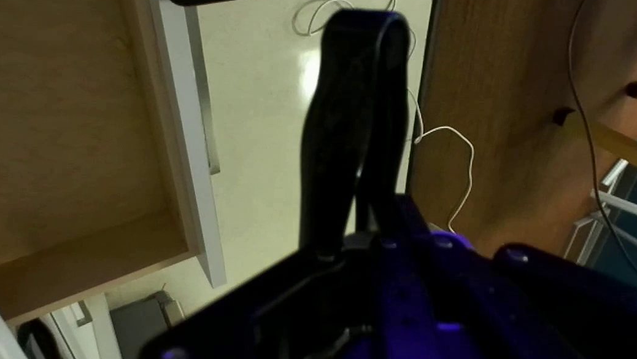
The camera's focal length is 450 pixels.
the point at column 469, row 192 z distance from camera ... 2.42 m
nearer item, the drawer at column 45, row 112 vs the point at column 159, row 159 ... the drawer at column 45, row 112
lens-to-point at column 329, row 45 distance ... 0.14 m
